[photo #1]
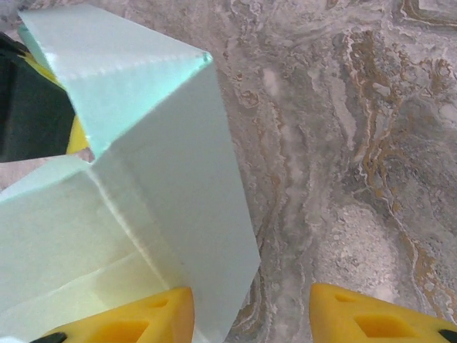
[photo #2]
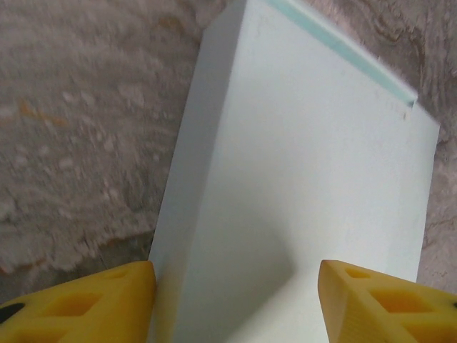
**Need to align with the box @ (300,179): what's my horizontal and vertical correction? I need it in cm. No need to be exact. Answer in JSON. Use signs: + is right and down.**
{"right_cm": 2, "down_cm": -3}

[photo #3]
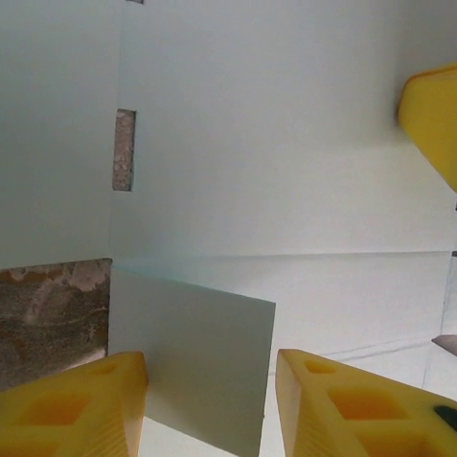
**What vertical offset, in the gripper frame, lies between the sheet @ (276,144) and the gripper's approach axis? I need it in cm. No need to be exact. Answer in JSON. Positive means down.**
{"down_cm": -5}

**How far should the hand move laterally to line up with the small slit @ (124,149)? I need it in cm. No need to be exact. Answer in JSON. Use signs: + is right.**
{"right_cm": -2}

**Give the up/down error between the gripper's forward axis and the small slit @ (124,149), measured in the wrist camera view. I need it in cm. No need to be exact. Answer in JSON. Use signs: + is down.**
{"down_cm": -5}

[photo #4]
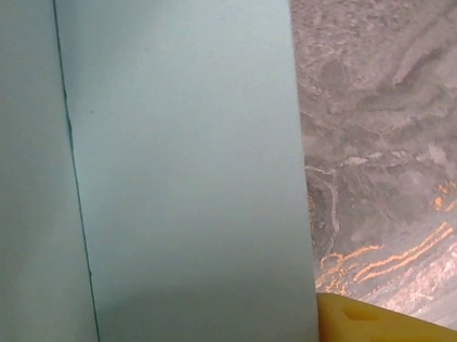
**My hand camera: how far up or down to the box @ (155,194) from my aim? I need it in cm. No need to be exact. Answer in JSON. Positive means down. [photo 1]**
{"down_cm": -4}

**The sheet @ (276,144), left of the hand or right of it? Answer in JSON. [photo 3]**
{"result": "right"}

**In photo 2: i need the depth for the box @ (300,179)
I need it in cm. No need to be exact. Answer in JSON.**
{"result_cm": 10}

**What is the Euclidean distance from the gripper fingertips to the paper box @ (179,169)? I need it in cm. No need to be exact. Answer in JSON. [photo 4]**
{"result_cm": 4}

